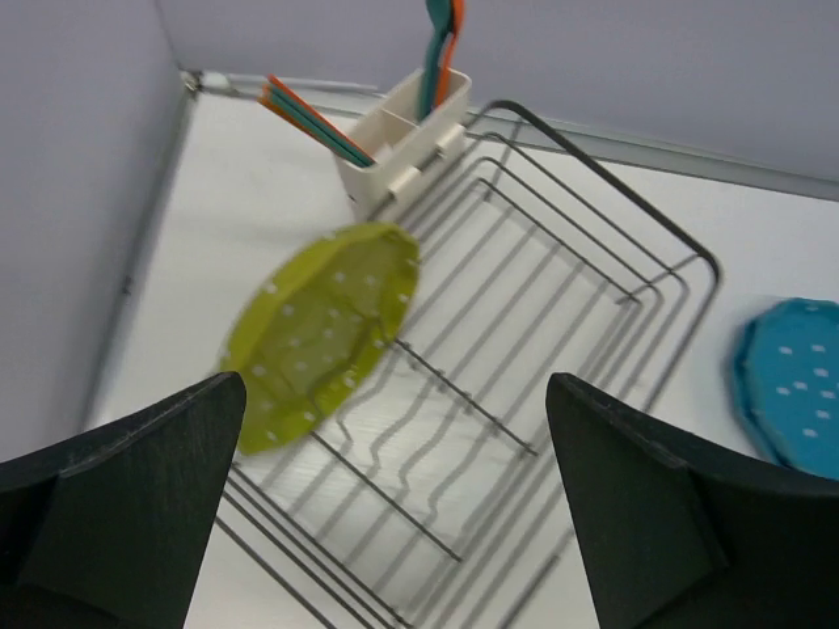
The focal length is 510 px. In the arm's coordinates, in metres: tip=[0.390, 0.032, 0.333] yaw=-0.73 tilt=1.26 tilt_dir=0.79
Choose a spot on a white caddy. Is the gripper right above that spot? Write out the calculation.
White caddy: at (393, 144)
Where the gripper would land: (356, 473)
Gap right in the picture ≈ 0.016 m
Gap up in the picture ≈ 0.243 m
Picture right, in the arm's axes = (cos(yaw), sin(yaw)) = (cos(-0.73), sin(-0.73)) = (0.745, -0.667)
Picture up, in the arm's axes = (-sin(yaw), cos(yaw)) = (0.667, 0.745)
Move = gap right * picture right + gap up * picture up = 0.016 * (0.745, -0.667) + 0.243 * (0.667, 0.745) = (0.174, 0.170) m
New position = tip + move = (0.390, 0.032) + (0.174, 0.170) = (0.564, 0.202) m
Length of the move = sqrt(0.174^2 + 0.170^2) = 0.243 m
Lined up (within 0.02 m)? 0.243 >= 0.02, so no
